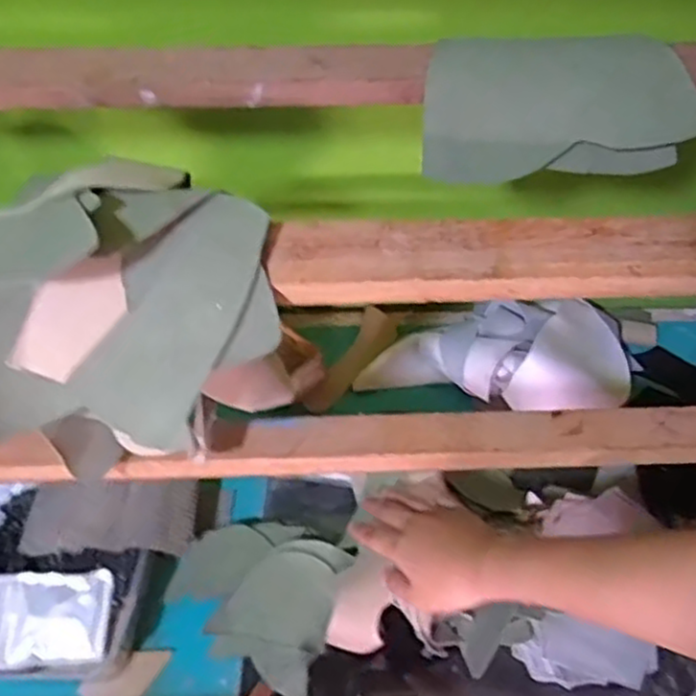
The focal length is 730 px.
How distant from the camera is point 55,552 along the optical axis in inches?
27.16

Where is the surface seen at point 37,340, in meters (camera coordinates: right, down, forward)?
(-0.140, -0.006, 0.360)

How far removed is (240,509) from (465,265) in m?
0.488

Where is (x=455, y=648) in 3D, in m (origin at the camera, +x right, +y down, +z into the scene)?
(0.097, 0.257, 0.667)

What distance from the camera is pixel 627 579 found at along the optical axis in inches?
17.21

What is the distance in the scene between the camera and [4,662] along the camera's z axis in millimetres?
651

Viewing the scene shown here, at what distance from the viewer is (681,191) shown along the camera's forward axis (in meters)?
0.771

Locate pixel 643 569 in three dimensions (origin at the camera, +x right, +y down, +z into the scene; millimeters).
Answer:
(175, 130, 431)

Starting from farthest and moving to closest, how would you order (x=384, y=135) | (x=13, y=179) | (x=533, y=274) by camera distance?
(x=13, y=179) → (x=384, y=135) → (x=533, y=274)

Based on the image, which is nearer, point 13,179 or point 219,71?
point 219,71

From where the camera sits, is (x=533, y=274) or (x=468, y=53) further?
(x=468, y=53)

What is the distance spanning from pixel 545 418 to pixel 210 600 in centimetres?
36.2

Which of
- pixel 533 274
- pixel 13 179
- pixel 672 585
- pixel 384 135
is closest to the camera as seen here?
pixel 533 274

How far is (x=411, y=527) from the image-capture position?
58.5 cm

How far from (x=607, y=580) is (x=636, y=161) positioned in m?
0.259

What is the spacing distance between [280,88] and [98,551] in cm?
44.2

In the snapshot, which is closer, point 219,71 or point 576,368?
point 219,71

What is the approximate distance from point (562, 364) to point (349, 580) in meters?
0.289

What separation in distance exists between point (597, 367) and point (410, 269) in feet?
1.498

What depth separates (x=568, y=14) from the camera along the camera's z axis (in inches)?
22.15

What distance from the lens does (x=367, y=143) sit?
2.266ft

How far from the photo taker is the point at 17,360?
0.360m

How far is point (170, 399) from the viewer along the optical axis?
0.366 meters
